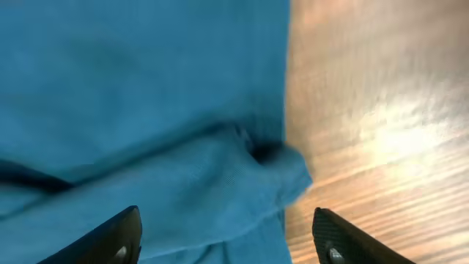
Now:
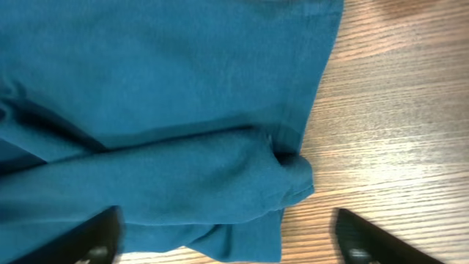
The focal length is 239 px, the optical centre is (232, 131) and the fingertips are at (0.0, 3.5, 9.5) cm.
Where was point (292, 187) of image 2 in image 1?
[284, 184]
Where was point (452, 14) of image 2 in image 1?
out of view
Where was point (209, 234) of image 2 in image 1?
[205, 256]
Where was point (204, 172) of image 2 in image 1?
[179, 189]
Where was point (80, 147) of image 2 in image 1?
[37, 190]
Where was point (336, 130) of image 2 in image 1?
[321, 107]
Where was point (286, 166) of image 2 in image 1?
[266, 164]
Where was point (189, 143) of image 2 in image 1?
[154, 159]
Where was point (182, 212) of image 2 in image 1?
[167, 239]
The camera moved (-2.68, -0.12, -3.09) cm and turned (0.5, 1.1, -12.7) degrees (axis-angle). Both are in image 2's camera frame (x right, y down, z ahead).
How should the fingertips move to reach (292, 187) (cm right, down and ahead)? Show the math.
In image 1: (284, 184)
Lens distortion: small
Without the rotation = (284, 184) rotated by (-0.5, -1.1, 12.7) degrees = (266, 196)
Disparity in x = 266 - 292 = -26 px
Pixels from centre = 266 - 232 = 34 px
Depth = (focal length * move right - pixels from centre * move ahead) / disparity = (239 * (-2.68) - 34 * (-3.09)) / (-26) = (-640.52 - (-105.06)) / (-26) = -535.46 / (-26) = 20.6 cm
Right of the camera = (x - centre x) * depth / focal length = (292 - 232) * 20.6 / 239 = 5.2 cm
Down from the camera = (y - centre y) * depth / focal length = (187 - 131) * 20.6 / 239 = 4.8 cm
Offset = (right, down, depth) - fingertips = (5.2, 4.8, 20.6) - (0.0, 3.5, 9.5) = (5.2, 1.3, 11.1) cm
Between the fingers? no
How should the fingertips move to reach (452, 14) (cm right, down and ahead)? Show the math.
In image 1: out of view, so can't triangulate
Depth ~ 17.4 cm
Right of the camera ~ 16.2 cm
Down from the camera ~ -8.6 cm
Offset = (right, down, depth) - fingertips = (16.2, -8.6, 17.4) - (0.0, 3.5, 9.5) = (16.2, -12.1, 7.9) cm
Between the fingers? no
